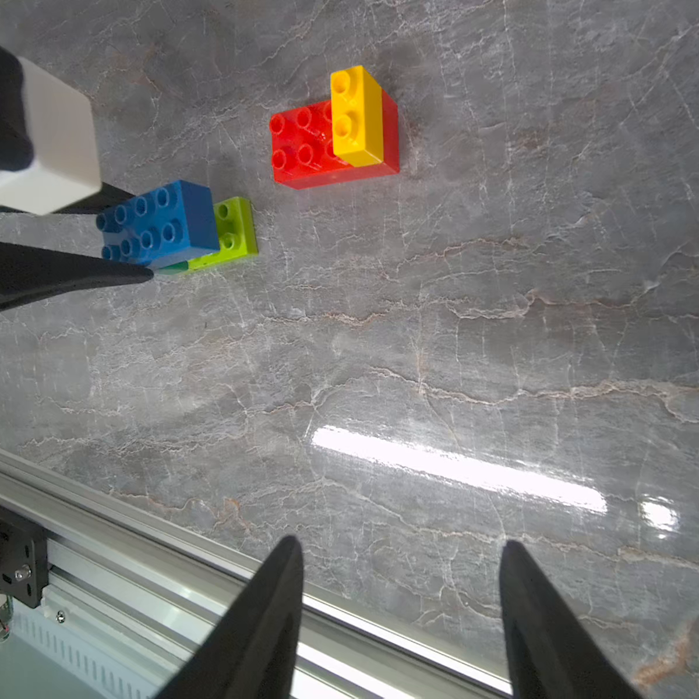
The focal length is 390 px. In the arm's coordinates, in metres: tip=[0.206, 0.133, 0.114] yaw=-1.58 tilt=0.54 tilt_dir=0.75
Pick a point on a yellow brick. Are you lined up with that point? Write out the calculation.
Yellow brick: at (354, 88)
Spot straight below the gripper: (480, 431)
Error right in the picture ≈ -0.047 m
Error up in the picture ≈ 0.141 m
Picture right, in the arm's axes = (cos(yaw), sin(yaw)) = (cos(-1.58), sin(-1.58)) = (-0.009, -1.000)
Picture up, in the arm's axes = (-sin(yaw), cos(yaw)) = (1.000, -0.009)
Move = error right * picture right + error up * picture up = -0.047 * (-0.009, -1.000) + 0.141 * (1.000, -0.009) = (0.141, 0.046) m
New position = tip + move = (0.206, 0.133) + (0.141, 0.046) = (0.347, 0.179) m
Distance to move = sqrt(0.141^2 + 0.046^2) = 0.148 m
Lined up (within 0.02 m)? 0.148 >= 0.02, so no
